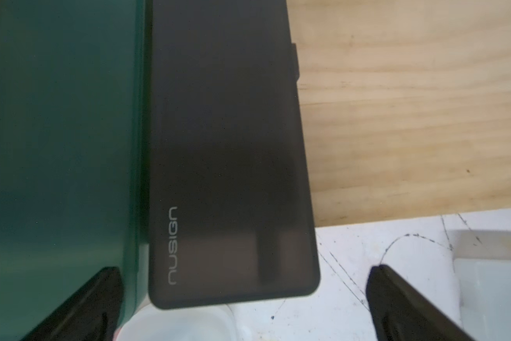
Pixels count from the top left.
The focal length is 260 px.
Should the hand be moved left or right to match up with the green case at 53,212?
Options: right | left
left
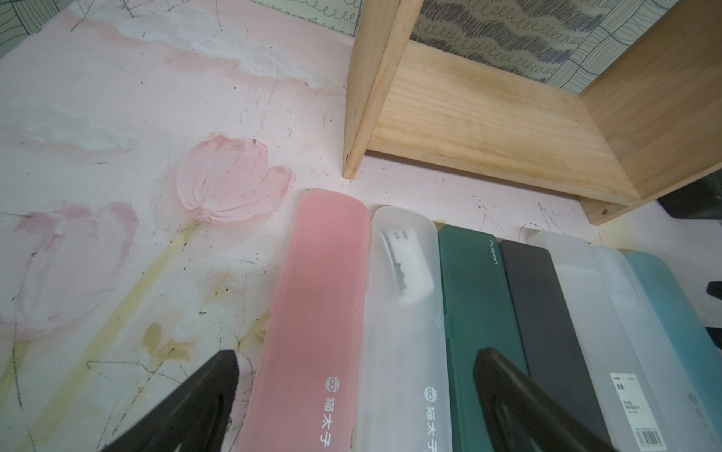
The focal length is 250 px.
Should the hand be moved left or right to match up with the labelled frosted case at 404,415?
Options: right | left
right
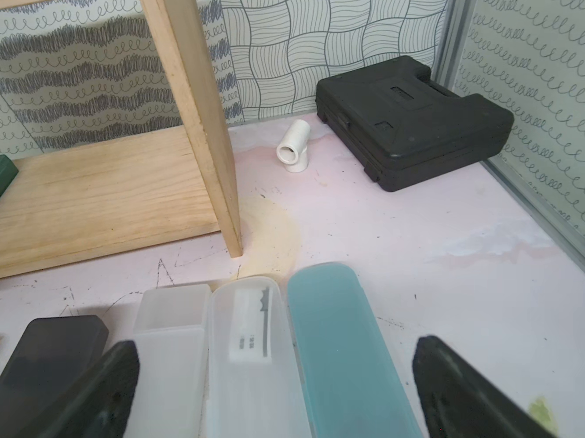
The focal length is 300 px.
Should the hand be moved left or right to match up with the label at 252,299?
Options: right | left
left
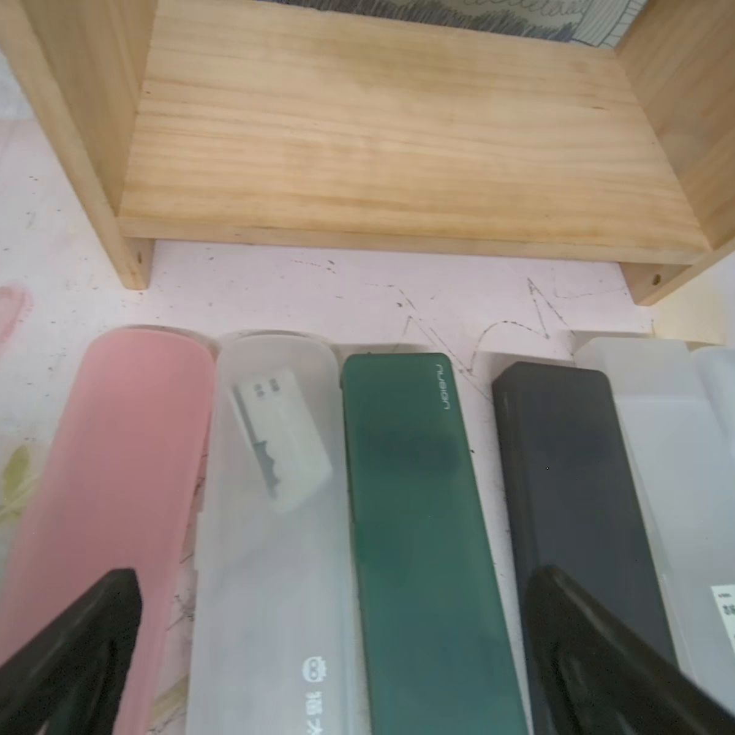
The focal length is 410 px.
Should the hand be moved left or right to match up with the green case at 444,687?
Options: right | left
right
